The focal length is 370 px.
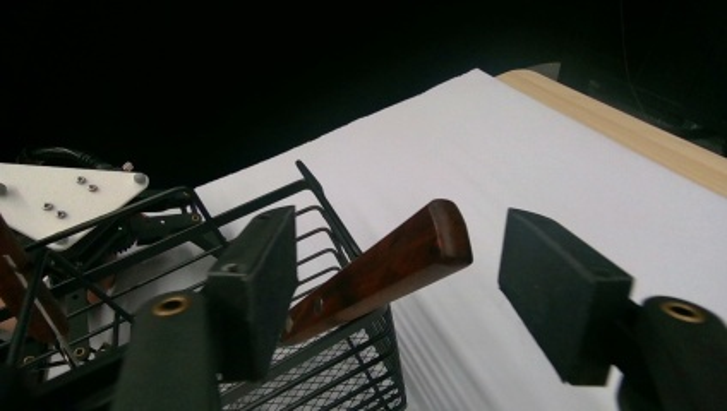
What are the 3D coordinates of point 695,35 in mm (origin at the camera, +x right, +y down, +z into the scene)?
(974, -499, 1088)

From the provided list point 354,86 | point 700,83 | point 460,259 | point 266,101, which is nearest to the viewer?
point 460,259

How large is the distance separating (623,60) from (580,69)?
0.413 ft

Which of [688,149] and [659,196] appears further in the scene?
[688,149]

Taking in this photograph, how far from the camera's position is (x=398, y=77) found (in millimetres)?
1015

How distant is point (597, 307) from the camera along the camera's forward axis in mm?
66

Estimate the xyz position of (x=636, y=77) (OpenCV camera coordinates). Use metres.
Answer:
(0.929, -0.432, 1.253)

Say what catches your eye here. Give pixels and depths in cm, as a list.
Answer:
- brown handle (386, 268): 9.6 cm

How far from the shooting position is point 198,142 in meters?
0.854

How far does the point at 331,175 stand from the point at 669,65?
1.345 m

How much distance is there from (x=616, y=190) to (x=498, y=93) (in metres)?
0.182

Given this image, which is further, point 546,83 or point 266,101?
point 266,101

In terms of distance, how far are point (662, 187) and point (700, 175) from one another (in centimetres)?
4.8

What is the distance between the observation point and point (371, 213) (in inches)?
13.03

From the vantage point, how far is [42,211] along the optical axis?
195mm

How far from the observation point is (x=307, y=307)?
133 millimetres

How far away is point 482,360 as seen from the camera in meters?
0.230

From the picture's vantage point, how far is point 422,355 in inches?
9.37
